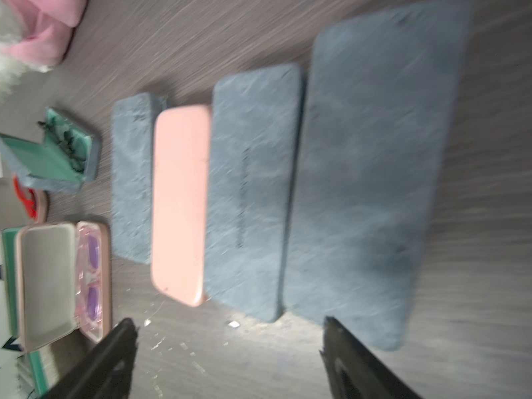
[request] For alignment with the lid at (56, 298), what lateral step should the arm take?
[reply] 281 millimetres to the left
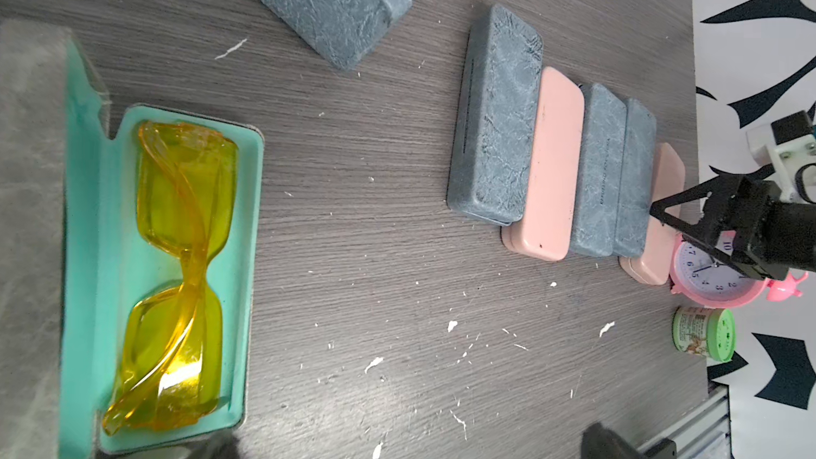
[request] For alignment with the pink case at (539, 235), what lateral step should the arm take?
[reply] 118 millimetres to the right
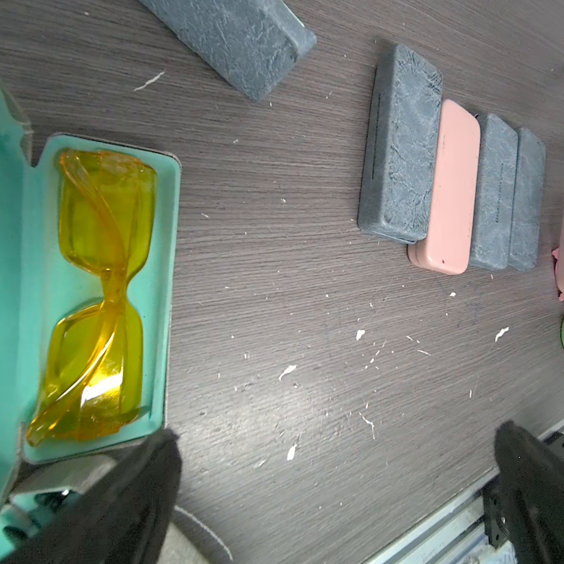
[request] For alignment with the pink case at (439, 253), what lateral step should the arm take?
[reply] 104 millimetres to the right
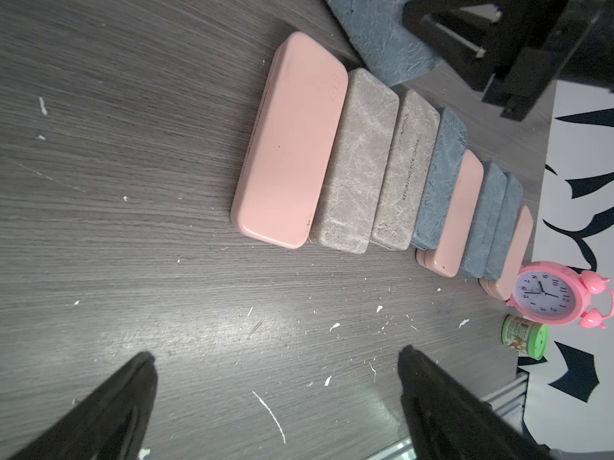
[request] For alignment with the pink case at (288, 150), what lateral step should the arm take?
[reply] 13 millimetres to the right
